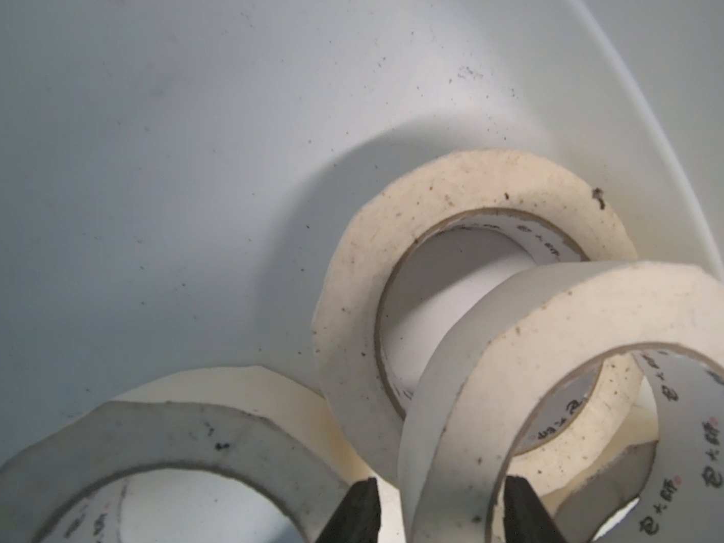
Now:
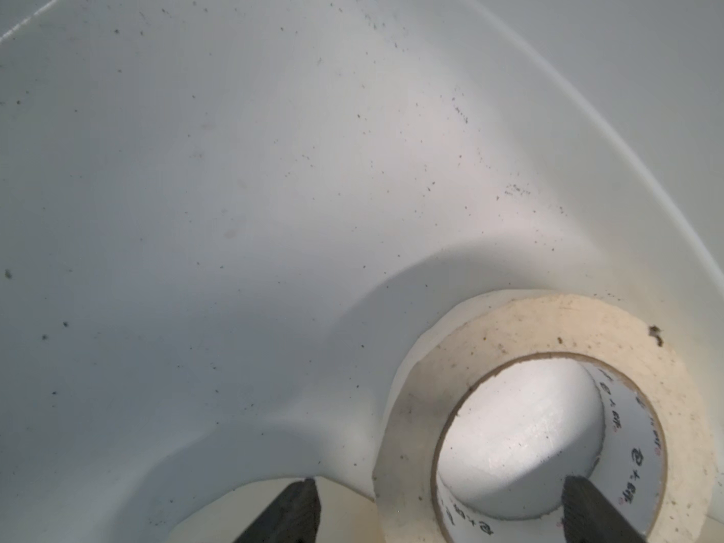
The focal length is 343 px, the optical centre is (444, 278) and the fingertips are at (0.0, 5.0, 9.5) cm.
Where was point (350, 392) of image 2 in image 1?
[293, 276]
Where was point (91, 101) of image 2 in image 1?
out of view
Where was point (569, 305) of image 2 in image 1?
[516, 160]
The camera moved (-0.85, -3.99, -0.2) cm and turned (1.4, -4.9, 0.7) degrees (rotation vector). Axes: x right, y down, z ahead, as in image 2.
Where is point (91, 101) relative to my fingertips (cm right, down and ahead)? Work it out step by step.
In image 1: out of view, so can't triangulate
Depth ≈ 12.4 cm
Right of the camera ≈ -12.8 cm
Down from the camera ≈ -6.0 cm
Offset = (right, down, depth) - fingertips = (-12.8, -6.0, 12.4) - (0.0, 5.0, 9.5) = (-12.8, -11.0, 2.9) cm
Between the fingers? no
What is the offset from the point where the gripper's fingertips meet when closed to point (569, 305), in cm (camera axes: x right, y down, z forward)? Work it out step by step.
In image 1: (516, 160)
Lens distortion: small
Without the rotation = (516, 160) rotated by (-1.4, 4.9, -0.7) degrees = (545, 166)
Parallax in y = 166 - 305 = -139 px
Pixels from centre = 166 - 278 = -112 px
Depth = (focal length * move down - pixels from centre * move ahead) / parallax = (343 * (-3.99) - (-112) * (-0.2)) / (-139) = (-1368.57 - 22.4) / (-139) = -1390.97 / (-139) = 10.0 cm
Right of the camera = (x - centre x) * depth / focal length = (569 - 444) * 10.0 / 343 = 3.6 cm
Down from the camera = (y - centre y) * depth / focal length = (305 - 278) * 10.0 / 343 = 0.8 cm
Offset = (right, down, depth) - fingertips = (3.6, 0.8, 10.0) - (0.0, 5.0, 9.5) = (3.6, -4.2, 0.5) cm
Between the fingers? no
